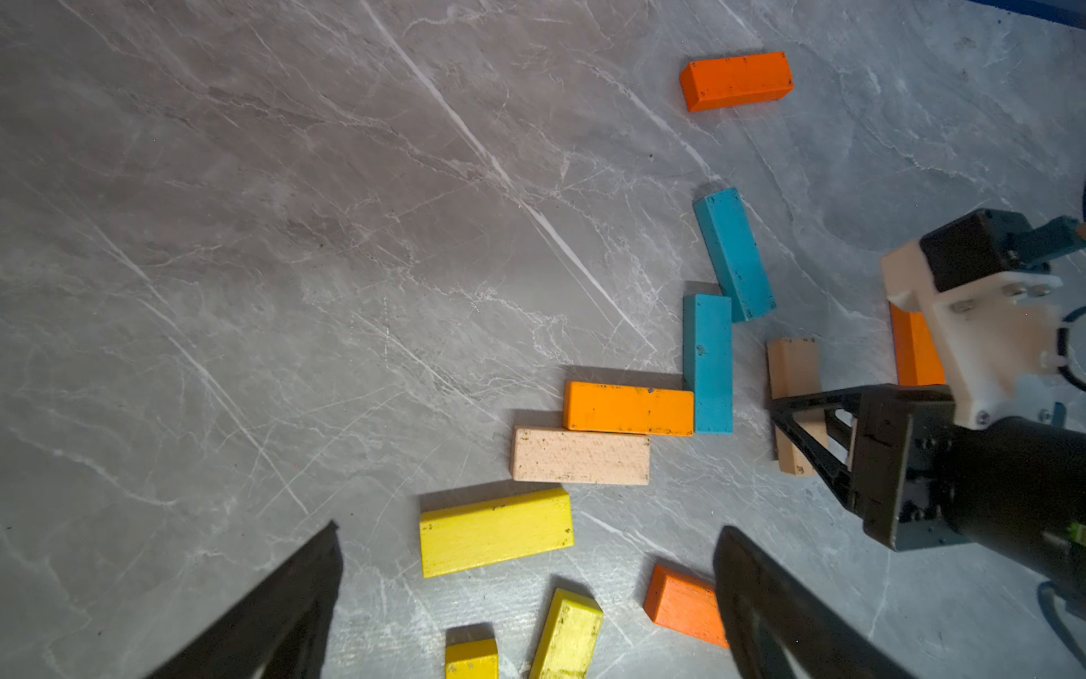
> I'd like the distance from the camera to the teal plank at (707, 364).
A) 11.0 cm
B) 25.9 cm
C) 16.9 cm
B
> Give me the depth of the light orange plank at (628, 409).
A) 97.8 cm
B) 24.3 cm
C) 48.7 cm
B
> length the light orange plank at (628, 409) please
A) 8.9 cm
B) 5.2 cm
A
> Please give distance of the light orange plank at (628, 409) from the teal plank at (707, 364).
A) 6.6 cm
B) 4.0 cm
A
